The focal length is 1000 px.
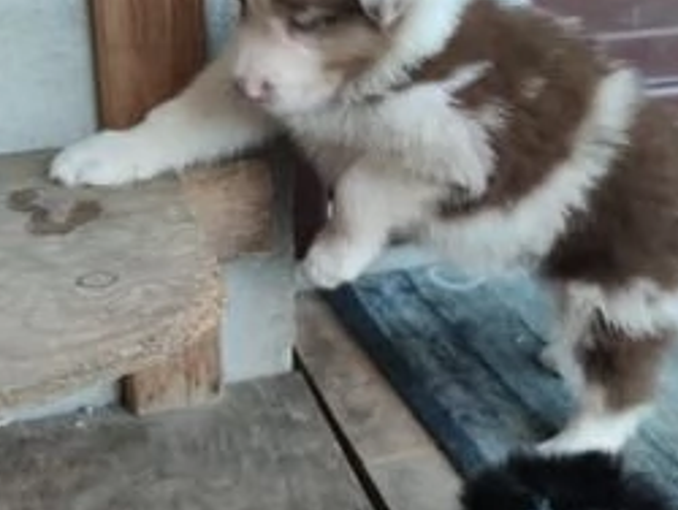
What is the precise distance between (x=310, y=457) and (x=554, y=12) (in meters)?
0.40

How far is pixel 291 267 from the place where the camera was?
2.52 ft

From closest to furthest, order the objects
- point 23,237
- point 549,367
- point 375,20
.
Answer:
point 23,237 → point 375,20 → point 549,367

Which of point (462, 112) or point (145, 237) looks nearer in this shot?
point (145, 237)

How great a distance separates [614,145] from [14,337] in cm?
44

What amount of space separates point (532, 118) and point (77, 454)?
354mm

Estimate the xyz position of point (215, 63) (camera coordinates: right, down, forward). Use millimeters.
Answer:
(-81, -126, 652)

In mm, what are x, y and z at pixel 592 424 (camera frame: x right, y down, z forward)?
(179, 119, 719)

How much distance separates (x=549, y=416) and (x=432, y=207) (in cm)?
20

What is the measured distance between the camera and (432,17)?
64cm

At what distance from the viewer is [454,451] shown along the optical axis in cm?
70

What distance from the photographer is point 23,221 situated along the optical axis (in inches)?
20.5

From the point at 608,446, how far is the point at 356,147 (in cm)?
27

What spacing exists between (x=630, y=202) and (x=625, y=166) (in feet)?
0.08

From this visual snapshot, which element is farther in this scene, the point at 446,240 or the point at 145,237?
the point at 446,240

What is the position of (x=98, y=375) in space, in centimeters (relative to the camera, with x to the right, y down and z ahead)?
(-9, 5, 40)

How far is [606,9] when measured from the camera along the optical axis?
0.86m

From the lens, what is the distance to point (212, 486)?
0.59 m

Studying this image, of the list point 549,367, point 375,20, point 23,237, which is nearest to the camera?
point 23,237

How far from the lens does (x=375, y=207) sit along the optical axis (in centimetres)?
69

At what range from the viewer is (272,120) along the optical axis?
688mm

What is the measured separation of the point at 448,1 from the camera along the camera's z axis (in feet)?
2.13
